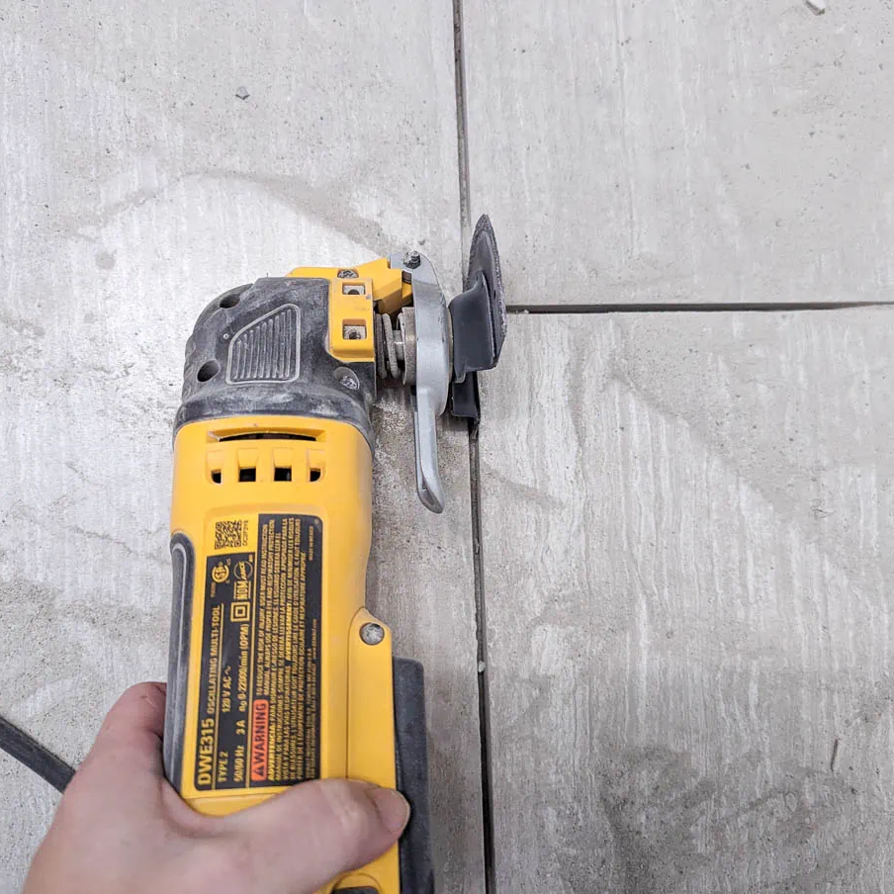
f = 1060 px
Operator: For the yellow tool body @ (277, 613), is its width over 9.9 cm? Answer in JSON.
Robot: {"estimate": false}
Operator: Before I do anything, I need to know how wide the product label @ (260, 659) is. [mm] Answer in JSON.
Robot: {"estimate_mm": 37}
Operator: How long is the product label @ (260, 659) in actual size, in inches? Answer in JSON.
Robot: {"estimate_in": 3.4}
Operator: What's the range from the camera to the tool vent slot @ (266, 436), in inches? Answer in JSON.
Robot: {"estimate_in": 14.0}
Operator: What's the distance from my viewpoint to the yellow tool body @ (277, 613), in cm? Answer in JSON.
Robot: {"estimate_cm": 33.7}
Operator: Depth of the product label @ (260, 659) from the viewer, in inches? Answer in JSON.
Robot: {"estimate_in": 13.1}
